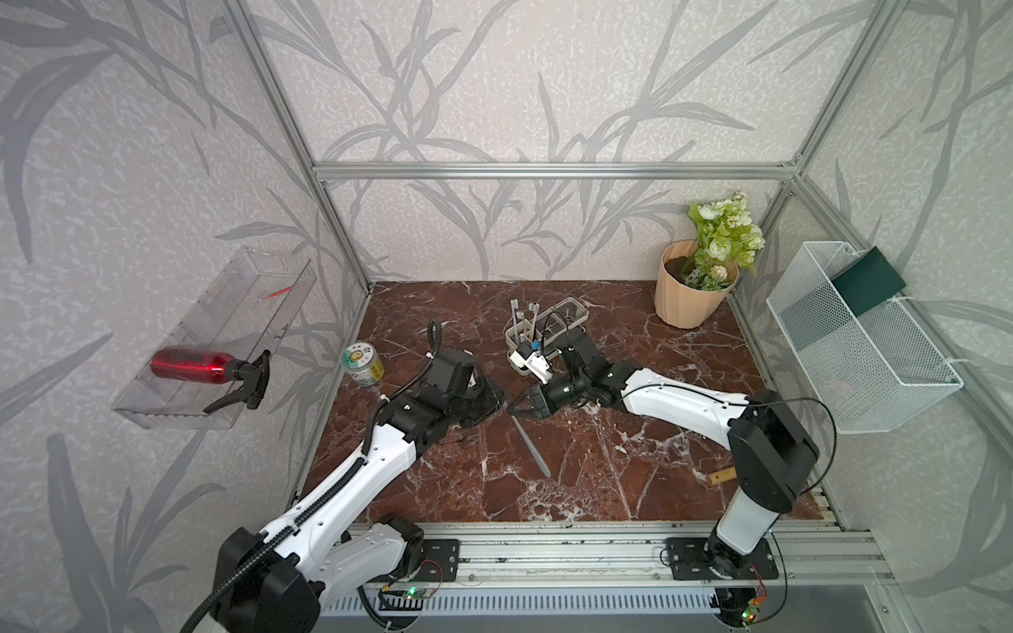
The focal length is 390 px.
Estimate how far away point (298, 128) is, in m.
0.879
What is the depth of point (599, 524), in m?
0.820
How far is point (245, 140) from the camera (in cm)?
76.7
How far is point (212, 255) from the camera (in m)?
0.691
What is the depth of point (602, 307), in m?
1.178
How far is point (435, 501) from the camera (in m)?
0.822
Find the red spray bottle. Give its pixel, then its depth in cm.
(204, 366), 55.6 cm
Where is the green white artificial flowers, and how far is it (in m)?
(728, 239), 0.933 m
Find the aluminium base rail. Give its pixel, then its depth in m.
(493, 556), 0.767 m
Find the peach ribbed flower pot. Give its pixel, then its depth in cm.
(681, 304), 102.9 cm
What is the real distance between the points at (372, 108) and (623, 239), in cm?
73.1
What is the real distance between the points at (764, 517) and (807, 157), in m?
0.830
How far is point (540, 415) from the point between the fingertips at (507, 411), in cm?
9.6
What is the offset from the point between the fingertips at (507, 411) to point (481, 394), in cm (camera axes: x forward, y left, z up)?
-8.5, 4.2, 5.1
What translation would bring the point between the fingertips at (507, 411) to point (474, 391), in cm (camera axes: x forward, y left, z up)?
-9.3, 5.4, 5.8
